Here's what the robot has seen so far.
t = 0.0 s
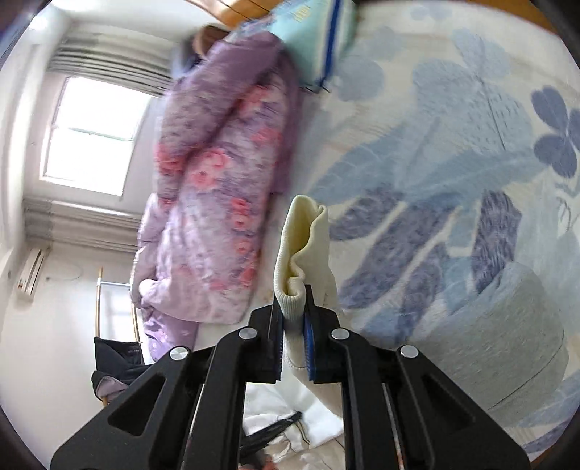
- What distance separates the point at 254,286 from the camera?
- 557 millimetres
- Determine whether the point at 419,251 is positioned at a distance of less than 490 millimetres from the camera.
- Yes
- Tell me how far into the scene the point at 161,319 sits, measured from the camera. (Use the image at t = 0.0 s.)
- 915 millimetres
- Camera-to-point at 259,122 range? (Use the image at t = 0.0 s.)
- 451 millimetres
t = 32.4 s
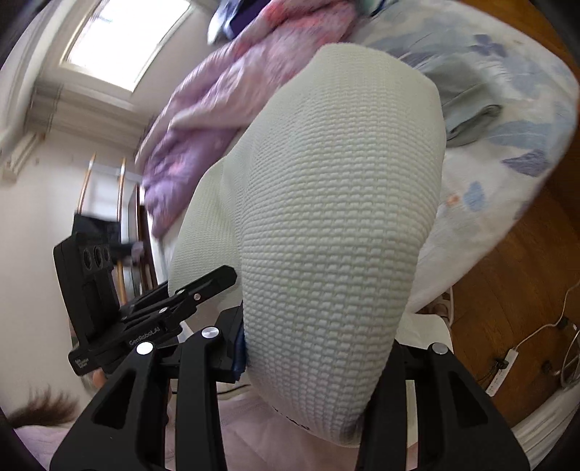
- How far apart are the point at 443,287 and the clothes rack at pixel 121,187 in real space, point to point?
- 2936 millimetres
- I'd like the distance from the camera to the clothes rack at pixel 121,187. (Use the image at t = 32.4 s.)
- 2078 millimetres
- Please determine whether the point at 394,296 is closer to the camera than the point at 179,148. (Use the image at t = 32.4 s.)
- Yes
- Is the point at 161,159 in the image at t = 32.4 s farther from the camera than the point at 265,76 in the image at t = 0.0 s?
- Yes
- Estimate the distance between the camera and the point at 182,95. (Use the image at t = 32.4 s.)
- 1121 millimetres
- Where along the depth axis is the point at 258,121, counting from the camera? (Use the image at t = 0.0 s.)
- 450 millimetres
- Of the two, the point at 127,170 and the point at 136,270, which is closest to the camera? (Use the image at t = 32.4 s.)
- The point at 136,270
